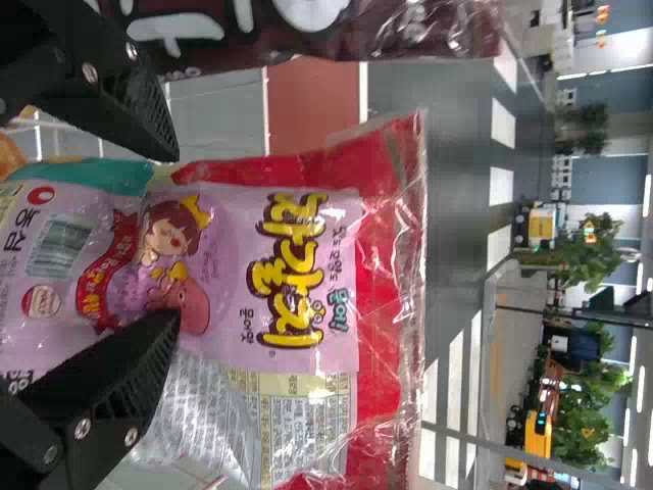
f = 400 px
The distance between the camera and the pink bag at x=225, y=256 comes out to 14.1 cm.
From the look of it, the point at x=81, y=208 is 16.8 cm from the camera.
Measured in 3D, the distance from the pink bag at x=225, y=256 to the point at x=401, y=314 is 7.1 cm.
